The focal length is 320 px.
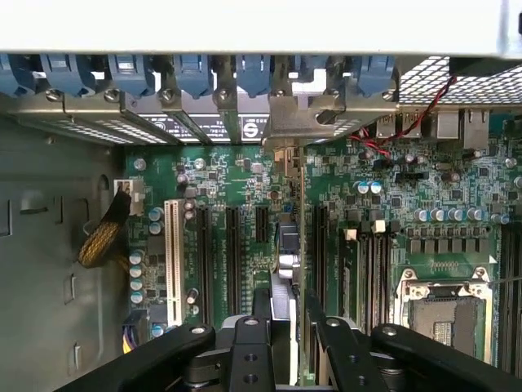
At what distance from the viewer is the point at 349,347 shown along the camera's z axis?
8.8 centimetres

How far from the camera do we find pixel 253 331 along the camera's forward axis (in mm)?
101

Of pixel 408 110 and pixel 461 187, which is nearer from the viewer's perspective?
pixel 408 110

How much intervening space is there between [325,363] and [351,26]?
3.47 inches

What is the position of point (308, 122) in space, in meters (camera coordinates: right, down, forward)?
(0.019, -0.029, 0.123)

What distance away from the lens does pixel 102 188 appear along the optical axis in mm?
207

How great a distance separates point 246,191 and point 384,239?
4.13 inches

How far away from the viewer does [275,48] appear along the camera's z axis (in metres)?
0.076

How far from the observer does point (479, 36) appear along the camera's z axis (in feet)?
0.256

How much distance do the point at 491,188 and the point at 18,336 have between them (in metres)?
0.298

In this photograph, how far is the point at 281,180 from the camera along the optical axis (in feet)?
0.753

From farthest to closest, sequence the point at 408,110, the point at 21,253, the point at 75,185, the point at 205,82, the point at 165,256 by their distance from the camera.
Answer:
the point at 165,256, the point at 408,110, the point at 75,185, the point at 21,253, the point at 205,82

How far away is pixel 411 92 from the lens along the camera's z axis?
0.547 ft

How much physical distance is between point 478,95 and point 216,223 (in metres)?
0.176

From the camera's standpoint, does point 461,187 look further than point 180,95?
Yes

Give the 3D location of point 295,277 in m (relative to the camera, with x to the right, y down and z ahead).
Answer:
(0.016, 0.034, 0.142)

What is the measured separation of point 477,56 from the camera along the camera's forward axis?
8.0cm

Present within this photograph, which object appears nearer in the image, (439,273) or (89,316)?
(89,316)

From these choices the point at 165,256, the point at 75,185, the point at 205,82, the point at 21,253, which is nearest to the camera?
the point at 205,82

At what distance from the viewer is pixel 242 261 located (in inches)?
9.11

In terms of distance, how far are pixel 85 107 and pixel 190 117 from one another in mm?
41

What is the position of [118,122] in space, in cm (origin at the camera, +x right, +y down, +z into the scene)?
(-6.1, -3.3, 13.7)
